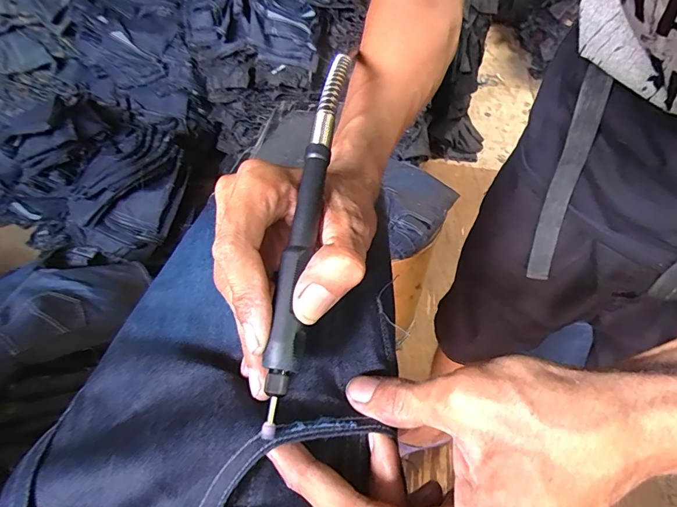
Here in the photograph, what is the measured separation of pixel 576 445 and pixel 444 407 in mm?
47

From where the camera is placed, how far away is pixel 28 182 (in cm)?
164.5

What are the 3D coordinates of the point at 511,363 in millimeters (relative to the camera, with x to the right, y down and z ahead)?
(71, 45, 166)

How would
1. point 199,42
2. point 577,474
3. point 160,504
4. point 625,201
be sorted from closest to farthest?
point 577,474 → point 160,504 → point 625,201 → point 199,42

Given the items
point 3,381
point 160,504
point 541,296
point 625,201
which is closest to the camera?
point 160,504

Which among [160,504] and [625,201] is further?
[625,201]

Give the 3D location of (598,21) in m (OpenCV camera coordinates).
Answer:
(0.202, -0.180, 0.313)

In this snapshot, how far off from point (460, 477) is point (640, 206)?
1.181 feet

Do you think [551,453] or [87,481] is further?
[87,481]

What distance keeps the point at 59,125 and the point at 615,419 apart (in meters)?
1.758

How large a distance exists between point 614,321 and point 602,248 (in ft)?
0.351

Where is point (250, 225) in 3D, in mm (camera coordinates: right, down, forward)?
(-41, -13, 190)

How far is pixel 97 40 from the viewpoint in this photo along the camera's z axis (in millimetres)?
1644

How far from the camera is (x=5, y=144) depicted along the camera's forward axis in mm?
1592

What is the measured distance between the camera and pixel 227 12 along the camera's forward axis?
1.252 meters

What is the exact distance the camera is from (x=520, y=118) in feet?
8.306

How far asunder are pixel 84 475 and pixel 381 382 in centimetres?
14.3

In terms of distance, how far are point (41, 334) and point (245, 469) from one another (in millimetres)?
741

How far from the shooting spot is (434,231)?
1003 millimetres

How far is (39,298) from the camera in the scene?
811 mm

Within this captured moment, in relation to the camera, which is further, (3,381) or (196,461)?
(3,381)

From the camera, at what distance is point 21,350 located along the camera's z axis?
0.681 m

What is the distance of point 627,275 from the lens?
0.429m
